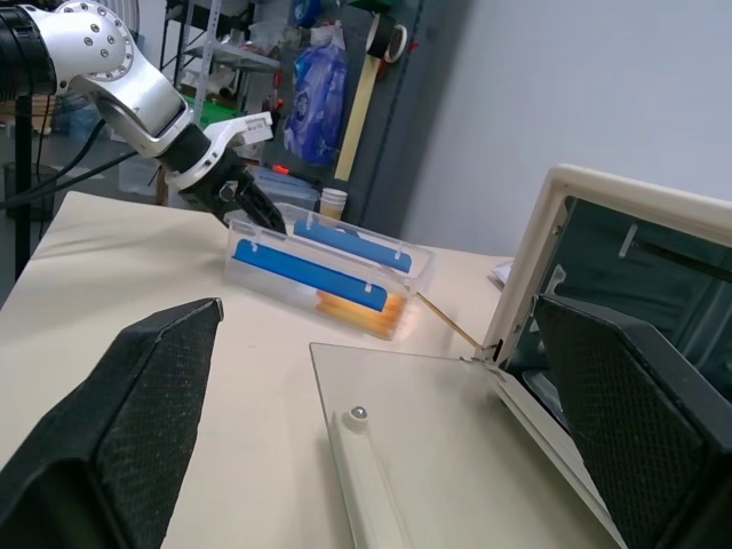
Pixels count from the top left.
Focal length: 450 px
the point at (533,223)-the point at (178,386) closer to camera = The point at (178,386).
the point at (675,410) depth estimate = 6.0 cm.
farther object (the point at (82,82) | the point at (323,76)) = The point at (323,76).
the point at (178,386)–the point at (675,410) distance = 7.5 cm.
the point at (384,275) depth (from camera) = 41.3 cm.
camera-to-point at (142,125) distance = 36.7 cm.
